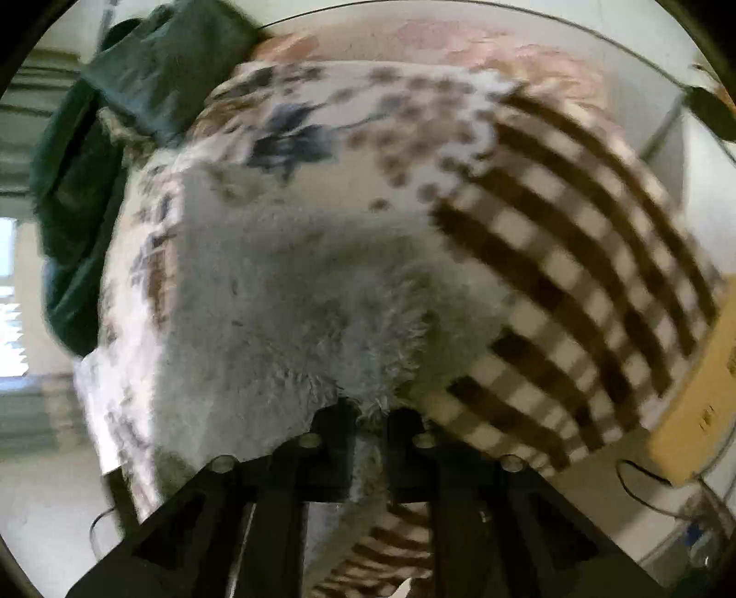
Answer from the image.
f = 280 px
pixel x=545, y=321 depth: 4.4 inches.
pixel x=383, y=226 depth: 5.3 inches.
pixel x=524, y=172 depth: 4.3 inches.
